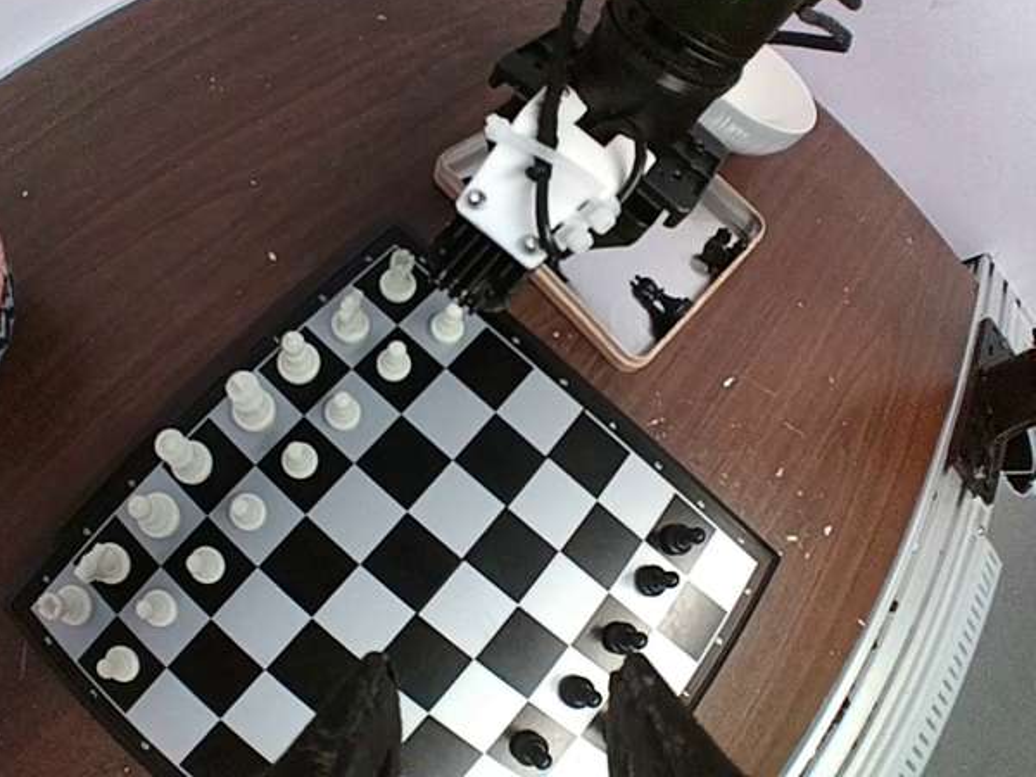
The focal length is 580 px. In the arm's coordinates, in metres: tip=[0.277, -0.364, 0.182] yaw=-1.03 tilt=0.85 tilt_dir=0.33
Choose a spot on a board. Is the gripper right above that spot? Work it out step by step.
Board: pixel (449, 510)
Spot straight below the gripper: (417, 637)
Gap right in the image ≈ 0.012 m
Gap up in the image ≈ 0.058 m
Image right, in the arm's axes = (cos(yaw), sin(yaw)) = (cos(-1.03), sin(-1.03)) = (0.515, -0.857)
Image up, in the arm's axes = (-sin(yaw), cos(yaw)) = (0.857, 0.515)
Move = gap right × image right + gap up × image up = 0.012 × (0.515, -0.857) + 0.058 × (0.857, 0.515) = (0.056, 0.020) m
Goal = tip + move = (0.277, -0.364) + (0.056, 0.020) = (0.333, -0.344) m
Distance to move = √(0.056² + 0.020²) = 0.059 m
Lined up (within 0.02 m)? 0.059 ≥ 0.02, so no
